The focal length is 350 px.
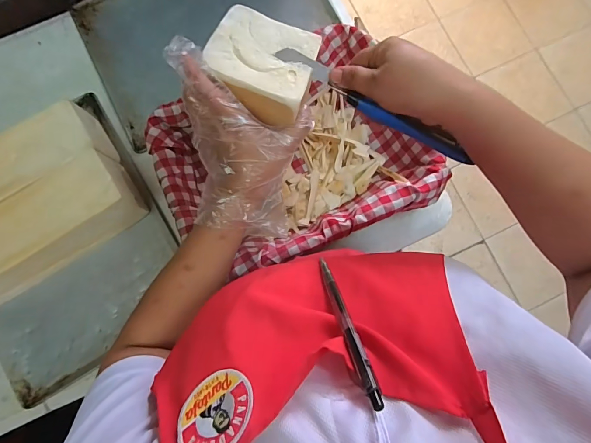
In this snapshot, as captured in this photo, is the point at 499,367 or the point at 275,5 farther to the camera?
the point at 275,5

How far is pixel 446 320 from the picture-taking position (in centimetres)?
23.8

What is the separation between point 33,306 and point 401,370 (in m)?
0.618

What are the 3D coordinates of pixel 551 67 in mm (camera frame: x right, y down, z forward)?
(1025, -618, 1387)

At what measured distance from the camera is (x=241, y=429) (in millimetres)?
191

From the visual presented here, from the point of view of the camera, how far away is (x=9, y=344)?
1.825ft

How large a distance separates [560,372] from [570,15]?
1.934 metres

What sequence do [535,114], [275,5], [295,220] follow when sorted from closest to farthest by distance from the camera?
[295,220] → [275,5] → [535,114]

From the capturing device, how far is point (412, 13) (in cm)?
144.7

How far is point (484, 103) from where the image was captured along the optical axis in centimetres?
28.5

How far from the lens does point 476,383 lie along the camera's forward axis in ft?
0.641

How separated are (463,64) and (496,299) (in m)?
1.459

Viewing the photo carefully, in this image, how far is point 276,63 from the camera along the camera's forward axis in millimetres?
348

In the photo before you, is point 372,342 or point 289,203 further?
point 289,203

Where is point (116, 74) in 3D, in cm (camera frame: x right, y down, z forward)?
(-33.6, -27.6, 65.2)

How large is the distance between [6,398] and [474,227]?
1414 mm

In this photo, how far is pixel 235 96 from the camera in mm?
338

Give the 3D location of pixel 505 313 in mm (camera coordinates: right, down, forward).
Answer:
(140, 61, 232)

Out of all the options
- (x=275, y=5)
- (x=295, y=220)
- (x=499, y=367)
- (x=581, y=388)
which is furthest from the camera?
(x=275, y=5)

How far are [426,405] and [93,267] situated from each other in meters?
0.574

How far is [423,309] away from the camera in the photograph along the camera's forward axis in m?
0.249

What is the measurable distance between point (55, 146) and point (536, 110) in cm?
157.9

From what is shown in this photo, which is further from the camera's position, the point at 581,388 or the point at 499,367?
the point at 499,367
